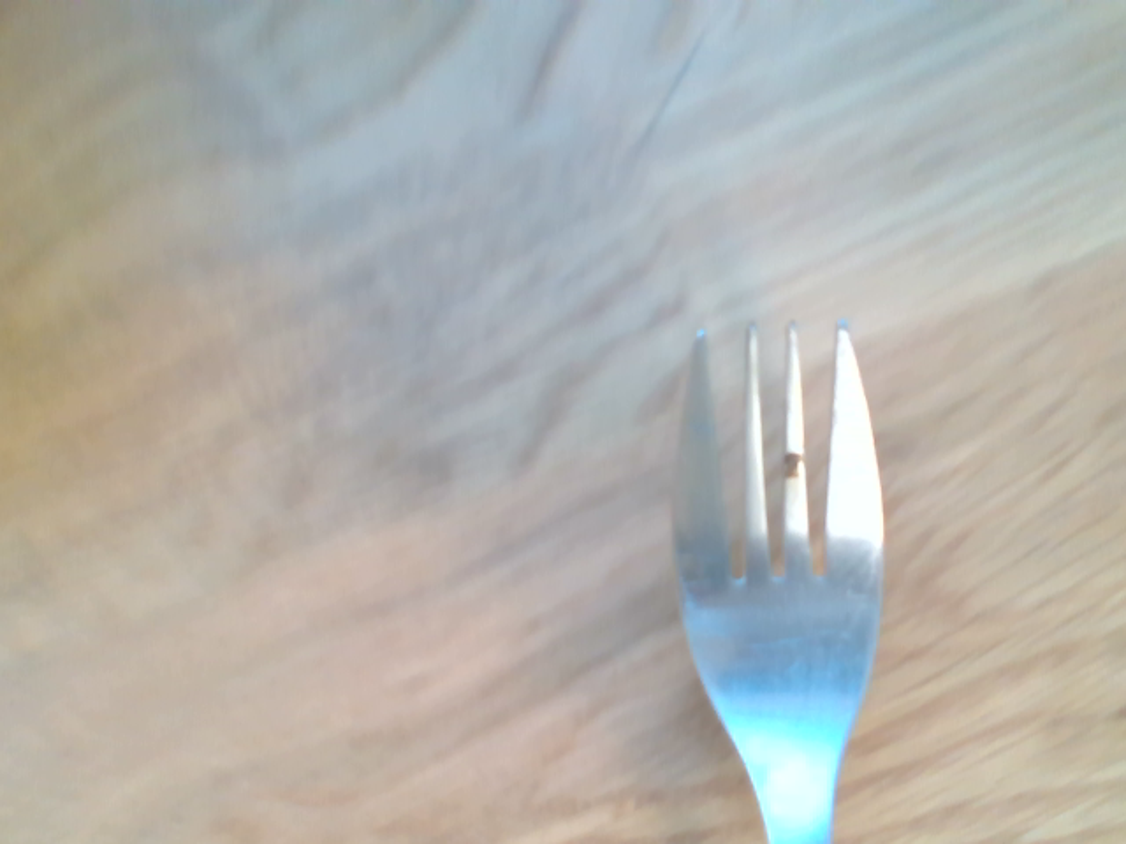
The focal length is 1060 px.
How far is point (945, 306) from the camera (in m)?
0.149
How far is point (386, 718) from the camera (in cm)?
14.8
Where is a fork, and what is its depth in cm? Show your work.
Pixel: (776, 588)
Opposite edges: (679, 582), (882, 582)
Apparent size = 882 − 679 = 203 px
Actual size ≈ 2.7 cm
Depth = focal length × actual size / apparent size = 1060 × 2.7 / 203 = 14.1 cm
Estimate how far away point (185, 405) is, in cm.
14.9
